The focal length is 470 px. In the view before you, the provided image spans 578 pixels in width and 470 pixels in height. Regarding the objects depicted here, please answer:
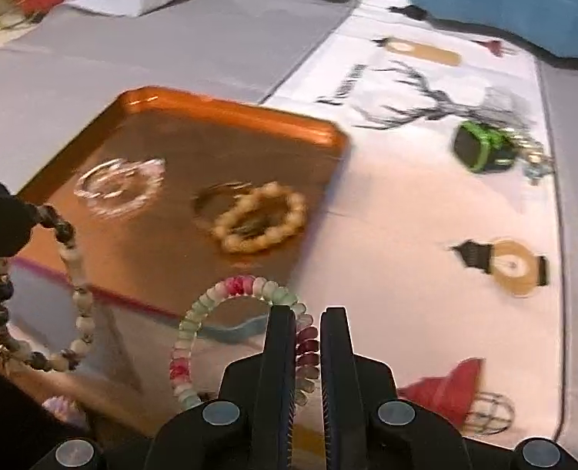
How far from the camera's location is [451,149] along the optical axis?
1.498 ft

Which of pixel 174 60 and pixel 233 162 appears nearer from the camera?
pixel 233 162

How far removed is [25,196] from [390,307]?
0.318 metres

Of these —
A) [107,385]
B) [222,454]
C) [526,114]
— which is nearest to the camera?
[222,454]

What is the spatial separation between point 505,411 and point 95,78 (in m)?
0.575

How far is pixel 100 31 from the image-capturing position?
67.3 centimetres

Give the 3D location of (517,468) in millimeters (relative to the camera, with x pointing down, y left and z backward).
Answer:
(39, -37, -65)

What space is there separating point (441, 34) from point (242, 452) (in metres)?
0.759

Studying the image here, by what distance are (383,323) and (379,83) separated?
34.6 centimetres

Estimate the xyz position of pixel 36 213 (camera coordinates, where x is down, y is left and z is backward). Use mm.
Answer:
(-6, 86, -146)

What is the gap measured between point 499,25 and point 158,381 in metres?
0.713

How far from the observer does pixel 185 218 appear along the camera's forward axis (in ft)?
1.240

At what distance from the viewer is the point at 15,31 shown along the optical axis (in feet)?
2.301

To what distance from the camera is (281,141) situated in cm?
45.7

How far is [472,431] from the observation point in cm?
25.8

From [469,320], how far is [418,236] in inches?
3.36

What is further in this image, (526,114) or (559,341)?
(526,114)

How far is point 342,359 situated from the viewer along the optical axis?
10.1 centimetres

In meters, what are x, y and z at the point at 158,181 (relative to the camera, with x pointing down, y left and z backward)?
(-0.046, 0.116, -0.407)

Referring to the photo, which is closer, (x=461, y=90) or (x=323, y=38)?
(x=461, y=90)

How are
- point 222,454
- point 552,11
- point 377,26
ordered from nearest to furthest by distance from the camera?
1. point 222,454
2. point 552,11
3. point 377,26

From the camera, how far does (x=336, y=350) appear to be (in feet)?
0.342

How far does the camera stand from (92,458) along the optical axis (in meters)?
0.069
